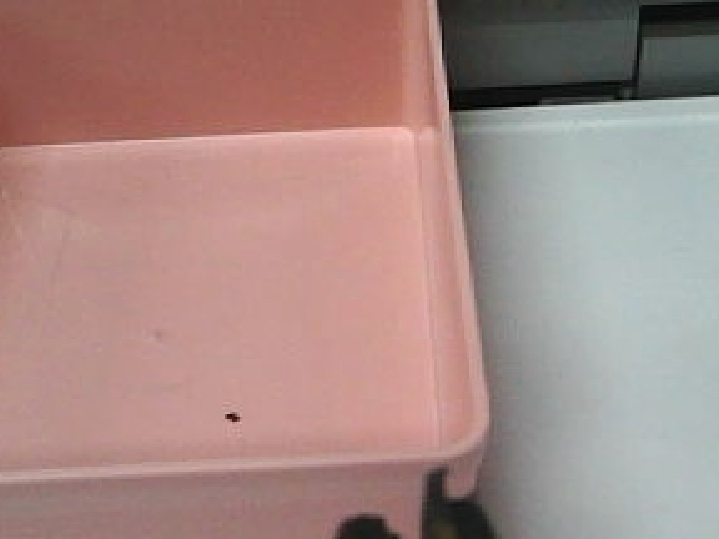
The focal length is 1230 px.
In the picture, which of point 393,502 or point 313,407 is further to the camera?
point 313,407

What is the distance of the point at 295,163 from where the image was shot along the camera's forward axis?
582 mm

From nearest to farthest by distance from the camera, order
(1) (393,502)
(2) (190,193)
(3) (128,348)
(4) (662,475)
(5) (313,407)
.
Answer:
(1) (393,502), (4) (662,475), (5) (313,407), (3) (128,348), (2) (190,193)

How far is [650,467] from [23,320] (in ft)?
0.838

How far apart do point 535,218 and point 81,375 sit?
20.7cm

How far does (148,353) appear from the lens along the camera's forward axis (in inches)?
19.22

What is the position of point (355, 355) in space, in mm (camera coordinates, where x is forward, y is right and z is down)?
(481, -1, 34)

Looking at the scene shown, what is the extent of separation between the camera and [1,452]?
1.480 ft

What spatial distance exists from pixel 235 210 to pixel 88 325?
9.1cm

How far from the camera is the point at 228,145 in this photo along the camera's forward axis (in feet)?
1.956

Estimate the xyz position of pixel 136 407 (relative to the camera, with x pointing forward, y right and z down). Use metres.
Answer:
(0.464, -0.084, 0.052)

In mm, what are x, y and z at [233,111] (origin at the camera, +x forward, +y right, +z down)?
(597, -61, -77)

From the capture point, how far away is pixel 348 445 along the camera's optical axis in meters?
0.445

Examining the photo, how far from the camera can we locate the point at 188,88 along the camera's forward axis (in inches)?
23.18

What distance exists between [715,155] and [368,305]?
0.627 ft

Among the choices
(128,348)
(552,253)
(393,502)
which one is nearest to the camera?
(393,502)

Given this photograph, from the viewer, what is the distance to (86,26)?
567 mm

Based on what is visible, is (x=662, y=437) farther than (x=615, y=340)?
No

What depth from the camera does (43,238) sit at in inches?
21.59

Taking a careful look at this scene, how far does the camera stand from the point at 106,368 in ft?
1.581

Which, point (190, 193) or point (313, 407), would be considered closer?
point (313, 407)

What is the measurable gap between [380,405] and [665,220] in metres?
0.166

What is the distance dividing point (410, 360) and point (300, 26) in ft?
0.591
